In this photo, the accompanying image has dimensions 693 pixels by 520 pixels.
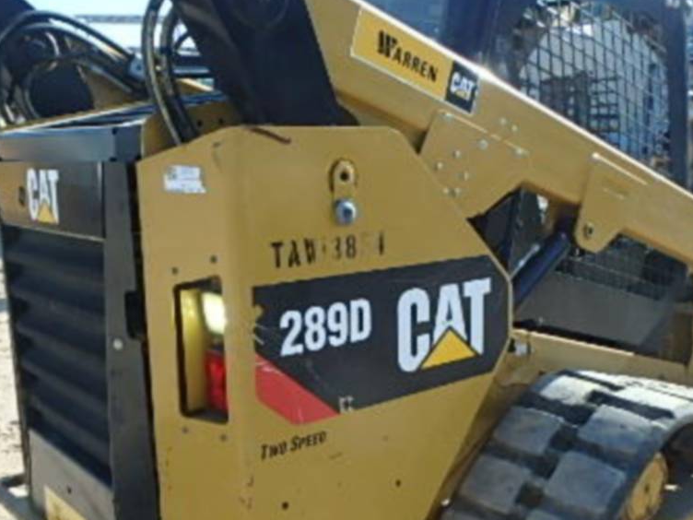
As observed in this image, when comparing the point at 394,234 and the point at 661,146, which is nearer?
the point at 394,234

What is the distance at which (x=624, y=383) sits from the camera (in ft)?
8.57

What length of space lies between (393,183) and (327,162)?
0.66 ft

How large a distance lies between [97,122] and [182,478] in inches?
40.3

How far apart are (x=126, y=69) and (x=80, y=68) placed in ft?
0.76

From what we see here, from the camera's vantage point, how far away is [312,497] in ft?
6.96

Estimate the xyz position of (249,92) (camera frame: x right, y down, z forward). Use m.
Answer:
(-0.21, -0.36, 2.00)

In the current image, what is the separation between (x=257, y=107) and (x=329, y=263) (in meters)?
0.38

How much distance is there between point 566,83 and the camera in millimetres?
3079

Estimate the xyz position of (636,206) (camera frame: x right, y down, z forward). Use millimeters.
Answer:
(908, -165, 2845)

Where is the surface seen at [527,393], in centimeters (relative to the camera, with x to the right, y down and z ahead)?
(52, 38, 257)

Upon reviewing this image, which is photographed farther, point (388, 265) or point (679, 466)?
point (679, 466)

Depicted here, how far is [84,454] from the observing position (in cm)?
266

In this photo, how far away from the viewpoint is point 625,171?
2781 millimetres

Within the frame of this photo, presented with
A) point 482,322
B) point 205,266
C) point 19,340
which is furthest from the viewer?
point 19,340

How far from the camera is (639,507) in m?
2.61

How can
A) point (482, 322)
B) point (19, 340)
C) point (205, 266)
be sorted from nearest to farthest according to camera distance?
1. point (205, 266)
2. point (482, 322)
3. point (19, 340)

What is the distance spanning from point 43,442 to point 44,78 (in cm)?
125

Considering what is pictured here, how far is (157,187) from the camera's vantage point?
2114mm

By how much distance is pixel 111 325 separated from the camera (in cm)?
232

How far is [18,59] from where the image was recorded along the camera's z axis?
10.3ft

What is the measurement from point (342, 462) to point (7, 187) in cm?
140
